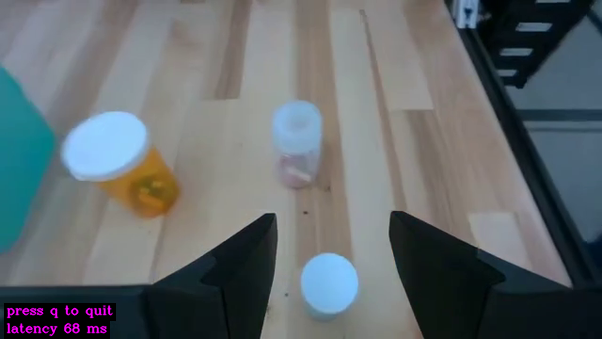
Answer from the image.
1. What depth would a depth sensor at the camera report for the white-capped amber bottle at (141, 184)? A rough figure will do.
18 cm
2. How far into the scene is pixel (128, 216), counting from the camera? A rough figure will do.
22 cm
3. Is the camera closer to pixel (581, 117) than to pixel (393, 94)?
nope
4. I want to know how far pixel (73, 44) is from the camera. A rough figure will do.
32 cm
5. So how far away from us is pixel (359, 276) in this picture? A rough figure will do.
20 cm
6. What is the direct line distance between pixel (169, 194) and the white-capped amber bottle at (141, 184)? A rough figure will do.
3 cm
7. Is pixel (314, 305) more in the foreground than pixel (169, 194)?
yep
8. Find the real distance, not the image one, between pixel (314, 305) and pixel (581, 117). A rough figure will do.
182 cm
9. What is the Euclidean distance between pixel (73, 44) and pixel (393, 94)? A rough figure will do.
33 cm
